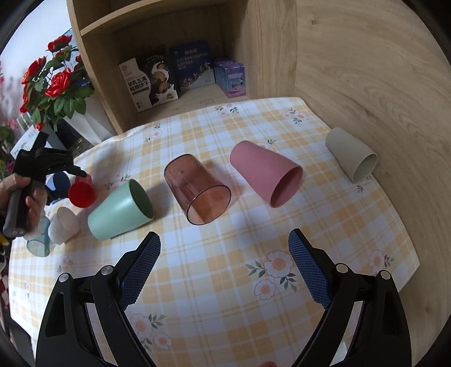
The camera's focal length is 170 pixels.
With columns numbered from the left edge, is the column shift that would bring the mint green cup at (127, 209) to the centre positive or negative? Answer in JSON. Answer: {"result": "positive"}
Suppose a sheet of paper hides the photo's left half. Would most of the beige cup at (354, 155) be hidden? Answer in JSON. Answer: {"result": "no"}
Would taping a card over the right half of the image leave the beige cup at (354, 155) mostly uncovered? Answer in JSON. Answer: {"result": "no"}
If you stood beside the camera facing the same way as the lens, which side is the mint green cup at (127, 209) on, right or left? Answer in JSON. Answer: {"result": "left"}
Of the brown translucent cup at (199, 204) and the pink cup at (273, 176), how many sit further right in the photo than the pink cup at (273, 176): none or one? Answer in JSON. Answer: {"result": "none"}
